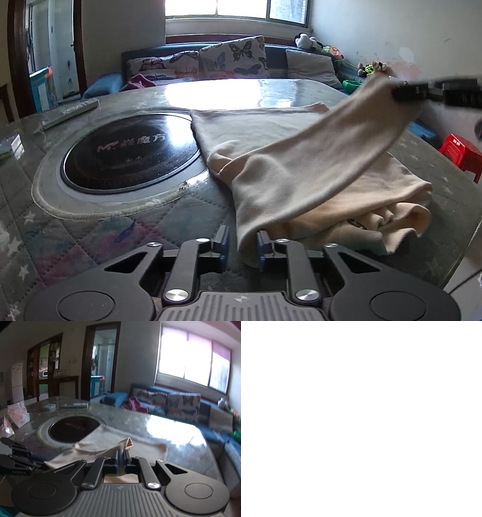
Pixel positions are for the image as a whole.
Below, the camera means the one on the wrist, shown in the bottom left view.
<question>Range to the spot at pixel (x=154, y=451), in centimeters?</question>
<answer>Depth: 35.5 cm.</answer>
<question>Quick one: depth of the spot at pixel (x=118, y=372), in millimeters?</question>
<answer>I'd estimate 2076 mm.</answer>
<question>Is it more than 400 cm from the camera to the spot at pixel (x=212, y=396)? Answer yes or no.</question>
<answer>No</answer>
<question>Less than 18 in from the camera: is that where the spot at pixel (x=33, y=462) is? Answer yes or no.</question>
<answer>Yes</answer>
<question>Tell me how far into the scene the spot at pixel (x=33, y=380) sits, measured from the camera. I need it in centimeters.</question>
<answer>The camera is 307.7 cm from the spot at pixel (x=33, y=380).</answer>
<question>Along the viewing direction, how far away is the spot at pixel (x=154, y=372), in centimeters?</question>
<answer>It's 187.2 cm away.</answer>
